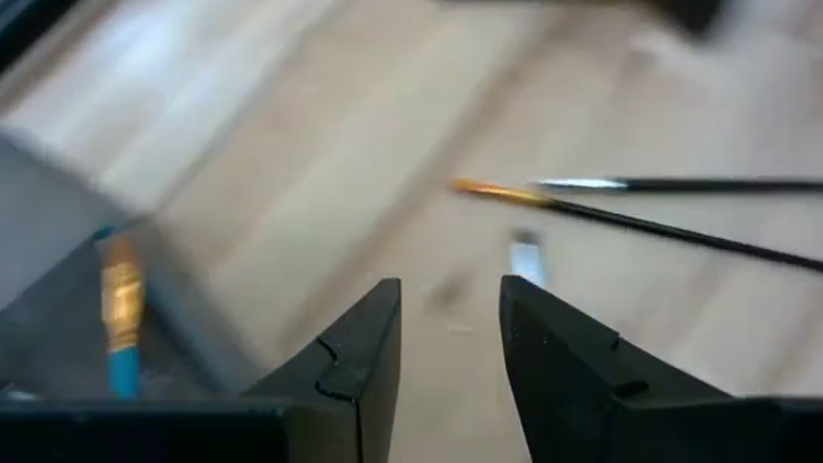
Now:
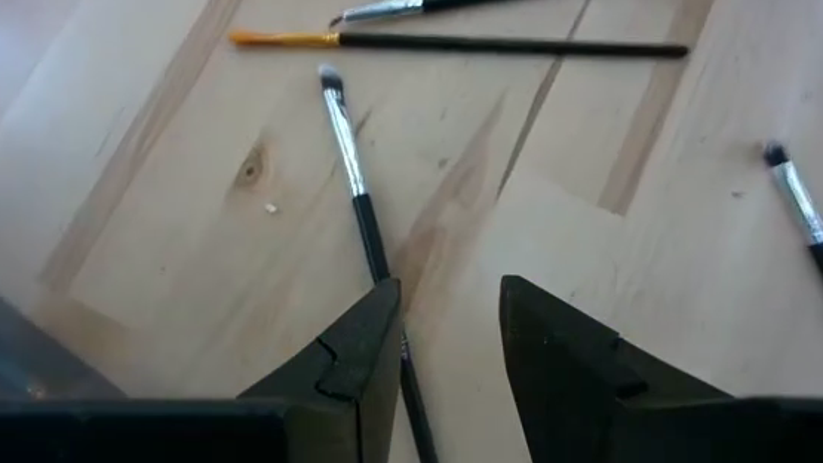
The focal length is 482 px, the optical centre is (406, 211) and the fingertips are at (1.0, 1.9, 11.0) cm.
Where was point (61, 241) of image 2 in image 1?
[285, 327]
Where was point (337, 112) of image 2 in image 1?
[527, 261]
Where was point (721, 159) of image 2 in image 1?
out of view
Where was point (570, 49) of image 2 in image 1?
[737, 248]
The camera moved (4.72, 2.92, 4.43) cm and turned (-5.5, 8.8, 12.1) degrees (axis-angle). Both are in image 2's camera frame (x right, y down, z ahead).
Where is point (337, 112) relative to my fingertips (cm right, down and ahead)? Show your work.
In image 1: (527, 261)
Lens distortion: small
Corrected for the turn = (527, 261) rotated by (5.5, -8.8, -12.1) degrees = (454, 196)
Disparity in x = 454 - 337 = 117 px
Pixels from centre = 454 - 406 = 48 px
Depth = (focal length · move right - pixels from centre · move ahead) / disparity = (482 · 4.72 - 48 · 4.43) / 117 = (2275.04 - 212.64) / 117 = 2062.4 / 117 = 17.6 cm
Right of the camera = (x - centre x) · depth / focal length = (337 - 406) · 17.6 / 482 = -2.5 cm
Down from the camera = (y - centre y) · depth / focal length = (112 - 211) · 17.6 / 482 = -3.6 cm
From the fingertips = (right, down, depth) - fingertips = (-2.5, -3.6, 17.6) - (1.0, 1.9, 11.0) = (-3.5, -5.5, 6.6) cm
Is that point where the fingertips would close? no
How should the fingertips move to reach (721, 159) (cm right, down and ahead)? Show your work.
In image 1: out of view, so can't triangulate
Estimated depth ≈ 17.1 cm
Right of the camera = (x - centre x) · depth / focal length = (721 - 406) · 17.1 / 482 = 11.2 cm
Down from the camera = (y - centre y) · depth / focal length = (159 - 211) · 17.1 / 482 = -1.8 cm
From the fingertips = (right, down, depth) - fingertips = (11.2, -1.8, 17.1) - (1.0, 1.9, 11.0) = (10.2, -3.7, 6.1) cm
Is that point where the fingertips would close? no
